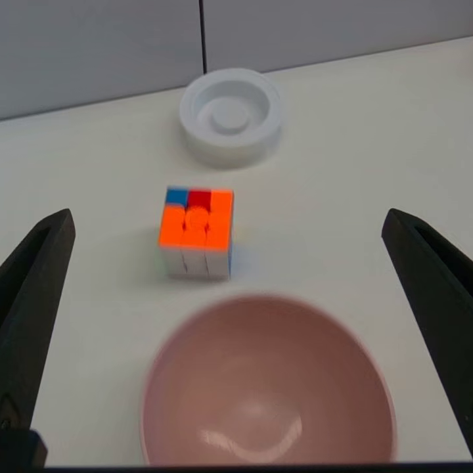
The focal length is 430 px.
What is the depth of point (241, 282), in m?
0.37
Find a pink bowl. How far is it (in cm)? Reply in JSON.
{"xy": [268, 385], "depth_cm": 31.5}
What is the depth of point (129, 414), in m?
0.32
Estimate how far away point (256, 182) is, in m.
0.42
